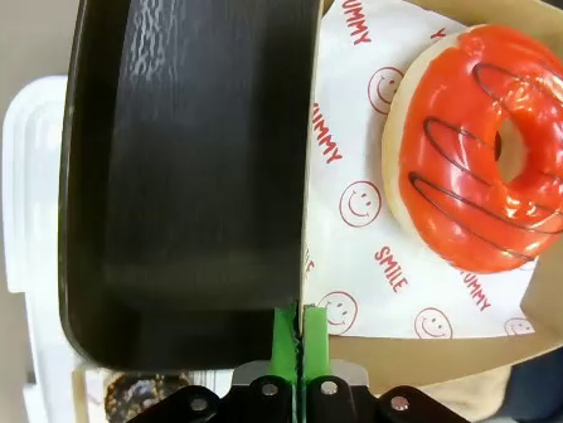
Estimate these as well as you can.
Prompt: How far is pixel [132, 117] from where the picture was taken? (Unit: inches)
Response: 6.5 inches

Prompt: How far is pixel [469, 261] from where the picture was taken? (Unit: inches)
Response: 5.5 inches

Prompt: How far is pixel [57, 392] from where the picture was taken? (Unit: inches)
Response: 15.2 inches

